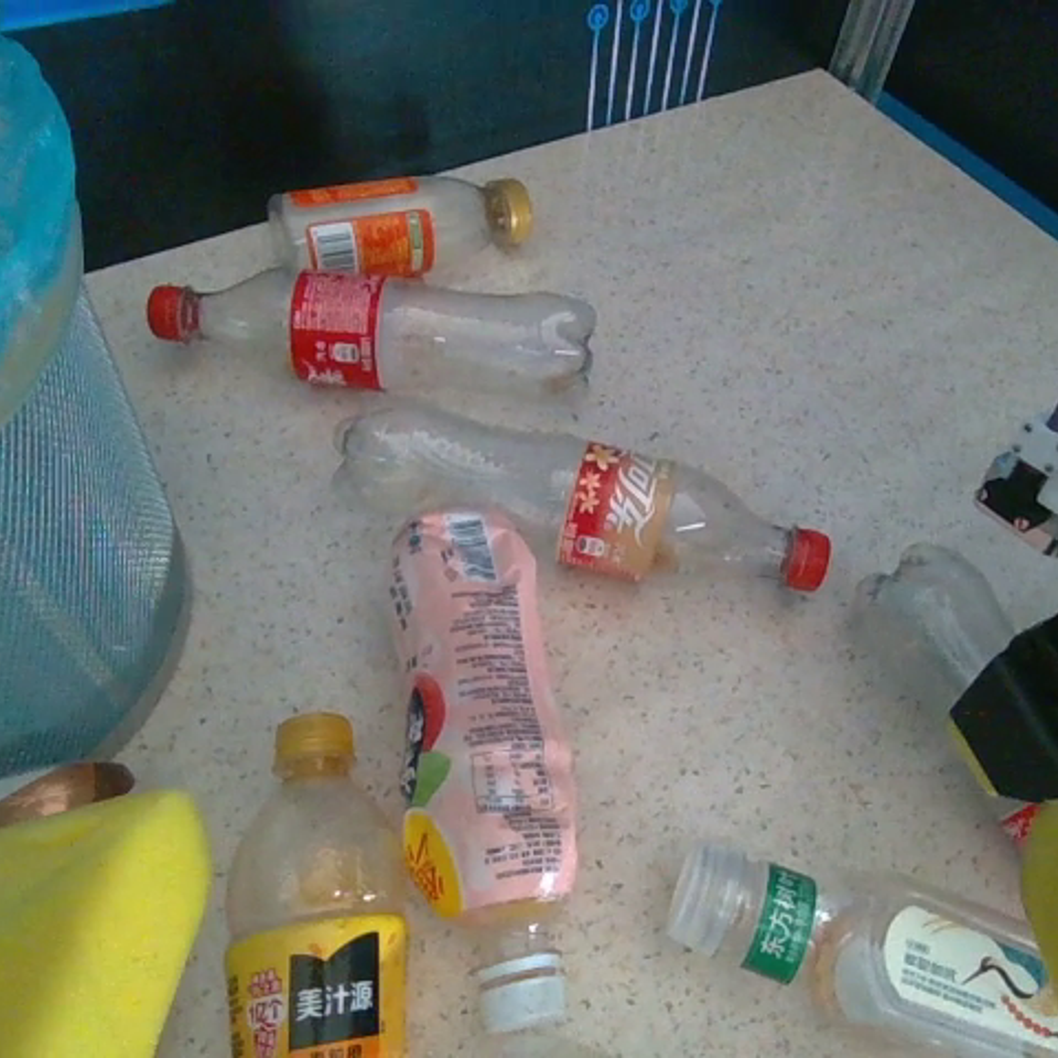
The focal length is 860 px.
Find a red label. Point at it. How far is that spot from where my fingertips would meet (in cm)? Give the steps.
Where the fingertips would meet: at (611, 843), depth ≈ 9.3 cm
Red label: at (331, 303), depth ≈ 45.3 cm
Forward = object depth - fingertip depth = 45.3 - 9.3 = 36.0 cm
Right of the fingertips ≈ -14.3 cm
Down from the fingertips ≈ -15.3 cm
Straight-line distance = √(forward² + right² + down²) = √(36.0² + (-14.3)² + (-15.3)²) = 41.6 cm
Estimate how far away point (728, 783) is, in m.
0.386
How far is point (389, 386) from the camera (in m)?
0.483
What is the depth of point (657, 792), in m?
0.380
